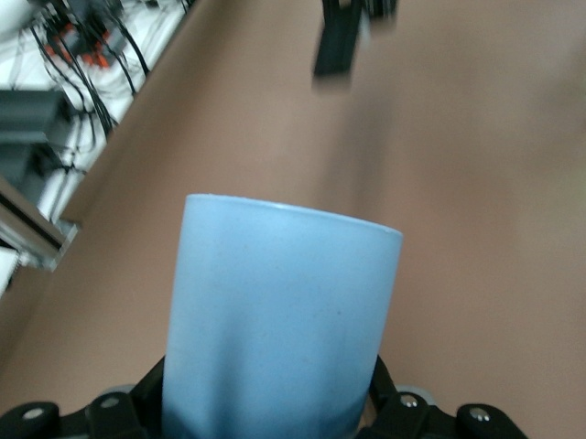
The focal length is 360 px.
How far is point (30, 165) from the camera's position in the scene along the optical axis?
1.726ft

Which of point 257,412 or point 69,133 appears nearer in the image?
point 257,412

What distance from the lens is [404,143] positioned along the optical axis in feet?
2.124

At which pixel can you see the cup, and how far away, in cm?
(278, 320), 9.0 cm

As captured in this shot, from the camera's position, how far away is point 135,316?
47.1cm

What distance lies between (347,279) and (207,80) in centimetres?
70.3

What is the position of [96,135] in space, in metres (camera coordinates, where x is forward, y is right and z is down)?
(0.608, -0.344, -0.152)

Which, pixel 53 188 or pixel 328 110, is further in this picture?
pixel 328 110

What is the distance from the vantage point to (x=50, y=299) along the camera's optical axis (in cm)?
47.3

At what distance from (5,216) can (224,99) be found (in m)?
0.412

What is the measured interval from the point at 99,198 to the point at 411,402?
0.573 meters

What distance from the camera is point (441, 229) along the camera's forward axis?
0.562 meters

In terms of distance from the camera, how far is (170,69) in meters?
0.707

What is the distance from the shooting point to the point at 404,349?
47.3 centimetres

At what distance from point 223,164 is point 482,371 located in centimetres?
49.5

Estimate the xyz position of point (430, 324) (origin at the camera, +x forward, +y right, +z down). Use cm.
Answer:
(49.1, 18.8, 14.0)

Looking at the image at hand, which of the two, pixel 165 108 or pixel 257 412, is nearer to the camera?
pixel 257 412

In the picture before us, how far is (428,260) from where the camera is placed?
0.536 m
